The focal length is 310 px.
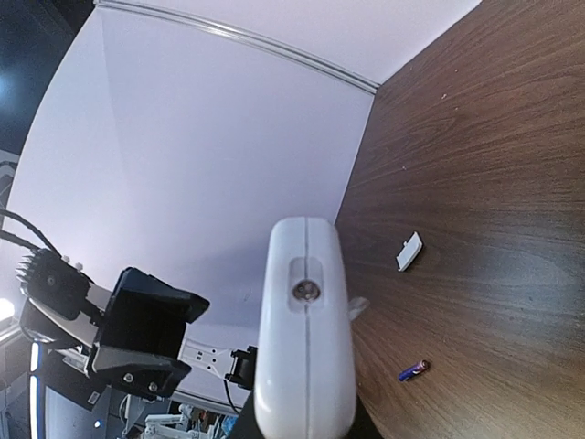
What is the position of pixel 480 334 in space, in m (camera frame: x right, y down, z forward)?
(0.167, 0.106, 0.234)

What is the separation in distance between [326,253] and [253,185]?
744 millimetres

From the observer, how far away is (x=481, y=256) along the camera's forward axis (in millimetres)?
271

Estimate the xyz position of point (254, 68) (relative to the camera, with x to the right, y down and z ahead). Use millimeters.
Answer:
(-120, -423, 805)

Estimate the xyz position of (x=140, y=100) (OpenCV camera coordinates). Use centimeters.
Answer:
(-43.1, -32.3, 73.8)

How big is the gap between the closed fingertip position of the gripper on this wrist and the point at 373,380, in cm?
33.2

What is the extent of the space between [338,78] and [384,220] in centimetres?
53.3

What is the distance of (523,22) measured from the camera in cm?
26.8

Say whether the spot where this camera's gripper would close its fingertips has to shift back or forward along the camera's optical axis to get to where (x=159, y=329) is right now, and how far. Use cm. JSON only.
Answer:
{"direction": "forward", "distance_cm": 12.6}

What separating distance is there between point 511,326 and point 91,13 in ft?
3.991

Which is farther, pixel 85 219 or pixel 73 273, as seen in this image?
pixel 85 219

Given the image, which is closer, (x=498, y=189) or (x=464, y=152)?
(x=498, y=189)

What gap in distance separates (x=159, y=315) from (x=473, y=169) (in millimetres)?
359

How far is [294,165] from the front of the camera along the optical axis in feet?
2.659

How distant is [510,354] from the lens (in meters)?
0.194

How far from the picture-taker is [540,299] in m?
0.186

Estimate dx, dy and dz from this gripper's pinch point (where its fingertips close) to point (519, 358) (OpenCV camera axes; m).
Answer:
(0.174, 0.057, 0.091)

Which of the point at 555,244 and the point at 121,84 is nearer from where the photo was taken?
the point at 555,244

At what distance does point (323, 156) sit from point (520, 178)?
2.002 ft

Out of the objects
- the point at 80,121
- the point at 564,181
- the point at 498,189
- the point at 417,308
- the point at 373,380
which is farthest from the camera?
the point at 80,121

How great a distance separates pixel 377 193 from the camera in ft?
1.903

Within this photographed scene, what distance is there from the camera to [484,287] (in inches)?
9.90

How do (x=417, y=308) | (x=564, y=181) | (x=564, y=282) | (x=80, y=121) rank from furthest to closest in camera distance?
1. (x=80, y=121)
2. (x=417, y=308)
3. (x=564, y=181)
4. (x=564, y=282)

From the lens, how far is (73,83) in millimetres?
689

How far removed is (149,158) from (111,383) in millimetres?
681

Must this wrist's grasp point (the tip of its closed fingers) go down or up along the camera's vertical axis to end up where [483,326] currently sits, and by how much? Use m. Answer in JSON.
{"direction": "down", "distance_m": 0.045}

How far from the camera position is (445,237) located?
338 millimetres
